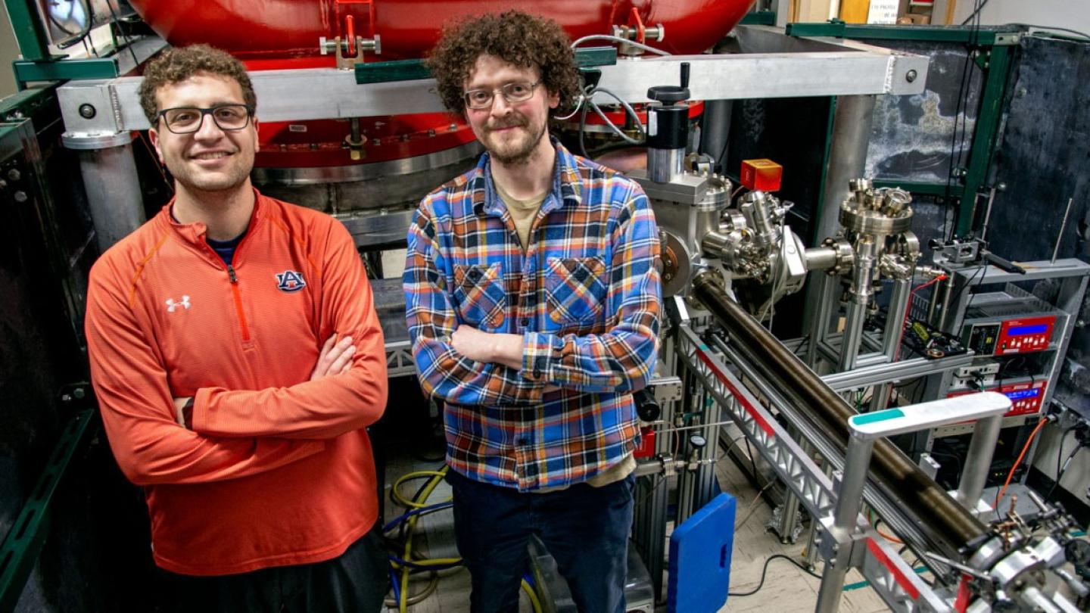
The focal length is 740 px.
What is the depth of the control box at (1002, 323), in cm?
241.0
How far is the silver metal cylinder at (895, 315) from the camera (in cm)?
217.6
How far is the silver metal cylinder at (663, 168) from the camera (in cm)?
178.0
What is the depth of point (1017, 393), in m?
2.510
